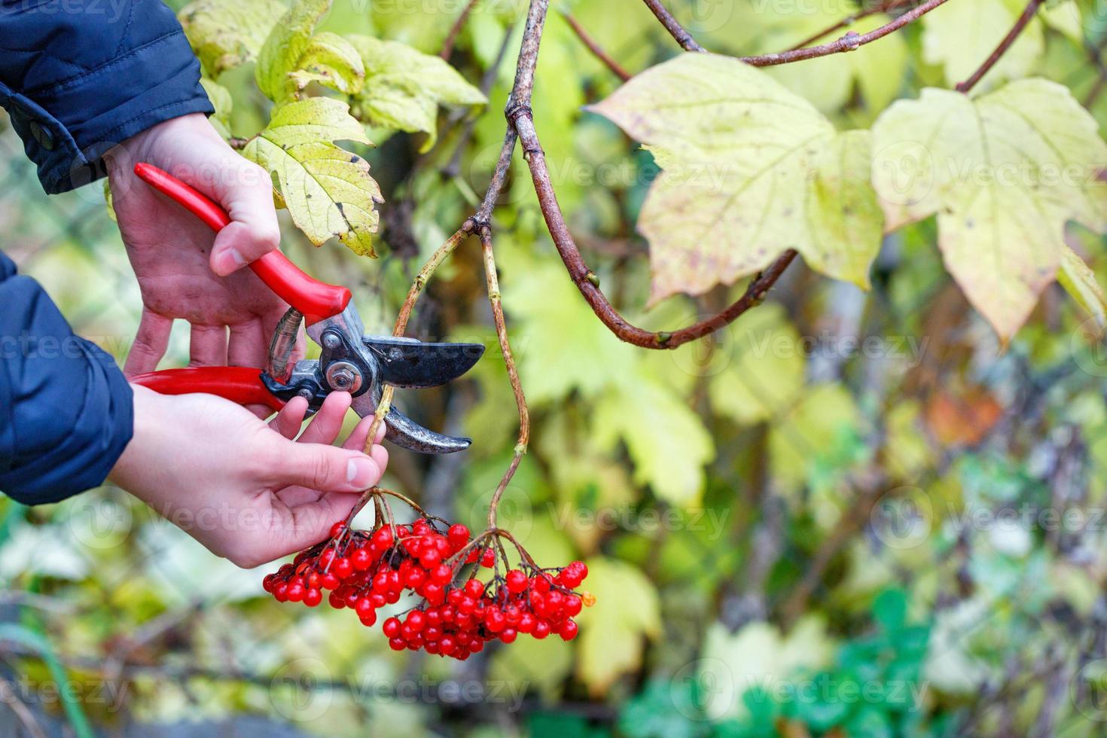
the green leaf at (744, 177) camera depth	0.54 m
closer to viewer the spot at pixel (268, 400) vs the spot at pixel (20, 468)	the spot at pixel (20, 468)
point-to-point distance the viburnum berry bunch at (435, 583)–the pruning shears at (331, 336)	0.13 m
the viburnum berry bunch depth from viewpoint	0.52 m
straight-line distance the green leaf at (744, 177) to the spot at pixel (408, 373)	0.18 m
est. distance the spot at pixel (268, 400) to the spot at pixel (20, 468)	0.12 m
